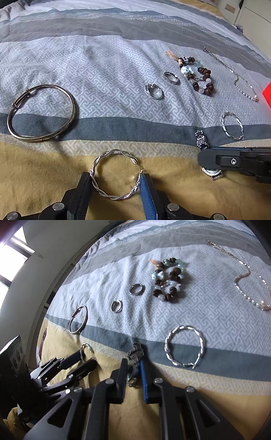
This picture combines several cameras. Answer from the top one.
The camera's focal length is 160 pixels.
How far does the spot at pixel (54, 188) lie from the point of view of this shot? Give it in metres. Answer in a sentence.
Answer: In this image, the depth of the spot at pixel (54, 188) is roughly 0.087 metres.
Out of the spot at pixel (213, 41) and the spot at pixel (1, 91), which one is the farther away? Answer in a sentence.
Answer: Of the spot at pixel (213, 41) and the spot at pixel (1, 91), the one farther from the camera is the spot at pixel (213, 41).
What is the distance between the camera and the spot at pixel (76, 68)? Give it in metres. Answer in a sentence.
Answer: Measured from the camera, the spot at pixel (76, 68) is 0.178 metres away.
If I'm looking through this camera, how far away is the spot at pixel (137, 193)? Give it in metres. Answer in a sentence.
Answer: From the look of it, the spot at pixel (137, 193) is 0.101 metres from the camera.
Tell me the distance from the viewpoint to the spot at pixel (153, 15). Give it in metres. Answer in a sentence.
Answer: The spot at pixel (153, 15) has a depth from the camera of 0.421 metres.
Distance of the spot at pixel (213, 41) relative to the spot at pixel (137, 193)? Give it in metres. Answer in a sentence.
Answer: The spot at pixel (213, 41) lies at a distance from the spot at pixel (137, 193) of about 0.429 metres.
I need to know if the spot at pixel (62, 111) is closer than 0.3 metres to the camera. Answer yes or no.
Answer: Yes
